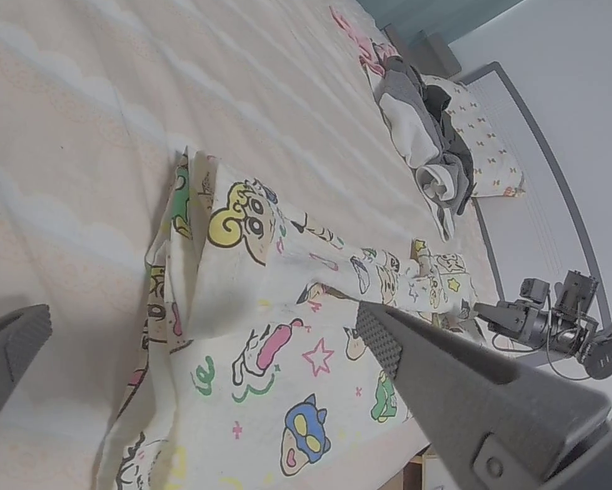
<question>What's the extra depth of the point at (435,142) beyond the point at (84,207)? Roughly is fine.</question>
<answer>55 centimeters</answer>
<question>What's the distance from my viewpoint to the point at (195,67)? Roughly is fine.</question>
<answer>21 centimeters</answer>
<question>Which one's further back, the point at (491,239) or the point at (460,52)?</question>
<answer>The point at (460,52)</answer>
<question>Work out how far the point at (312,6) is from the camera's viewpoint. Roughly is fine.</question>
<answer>54 centimeters</answer>
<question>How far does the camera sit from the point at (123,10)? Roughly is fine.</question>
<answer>16 centimeters</answer>
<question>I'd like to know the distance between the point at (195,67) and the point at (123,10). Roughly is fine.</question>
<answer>7 centimeters</answer>
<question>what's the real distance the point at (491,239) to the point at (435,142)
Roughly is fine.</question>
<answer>105 centimeters</answer>
